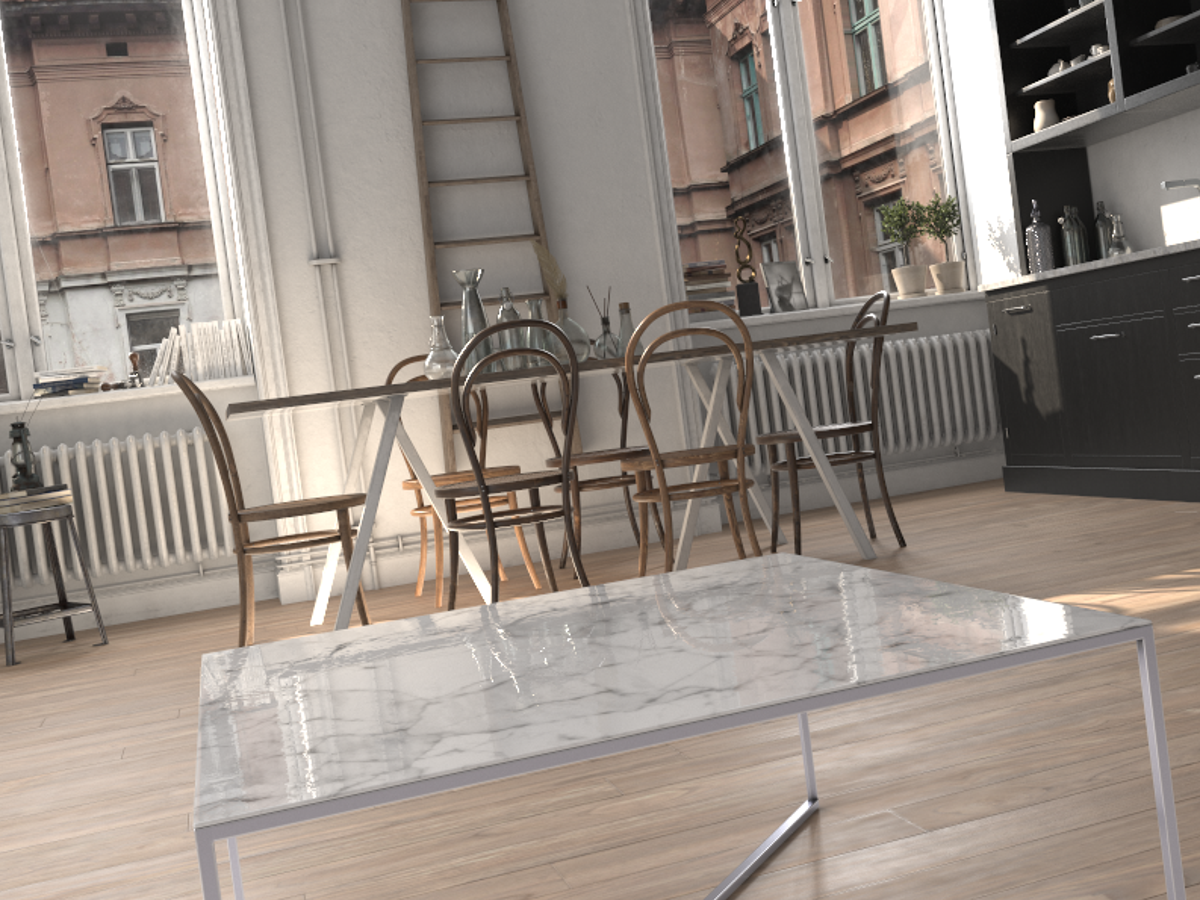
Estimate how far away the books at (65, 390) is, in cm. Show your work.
Edges: (34, 390), (99, 384)
Real size ≈ 26.9 cm
Size in the image = √((99 - 34)² + (390 - 384)²) = 65 px
Focal length ≈ 1340 px
Distance from the camera = focal length · real size / size in the image = 1340 · 26.9 / 65 = 554.6 cm
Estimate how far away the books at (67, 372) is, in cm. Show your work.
Edges: (35, 373), (109, 370)
Real size ≈ 30.6 cm
Size in the image = √((109 - 35)² + (373 - 370)²) = 74 px
Distance from the camera = focal length · real size / size in the image = 1340 · 30.6 / 74 = 554.1 cm
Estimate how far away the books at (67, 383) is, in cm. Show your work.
Edges: (35, 387), (97, 381)
Real size ≈ 25.7 cm
Size in the image = √((97 - 35)² + (387 - 381)²) = 62 px
Distance from the camera = focal length · real size / size in the image = 1340 · 25.7 / 62 = 555.5 cm
